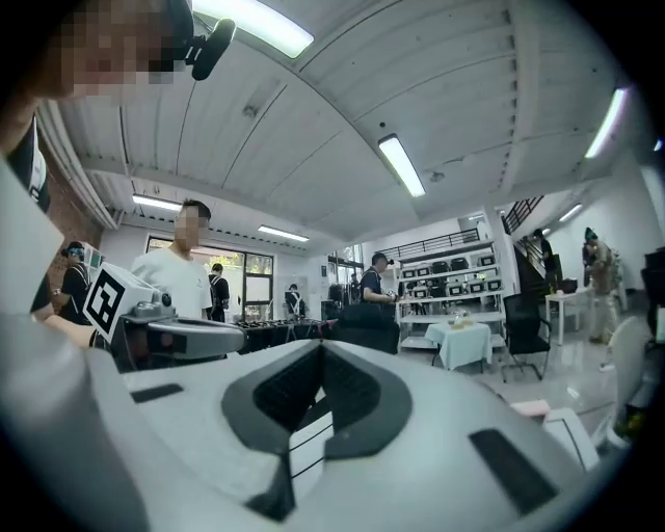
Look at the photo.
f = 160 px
The distance between the camera and point (251, 266) comes out to 438 cm.
Between point (284, 229) and point (401, 184), the nearer to the camera turns out to be point (401, 184).
The distance of point (401, 184) from point (343, 155) is about 113 cm.
Looking through the camera, point (348, 184) is about 224 cm away.
The real-world distance between point (251, 266) and point (348, 184) is approximately 352 cm.
Measured from the camera, the farther of point (241, 205) and point (343, 155) is point (241, 205).
Looking through the camera, point (407, 143) is about 146 cm away.
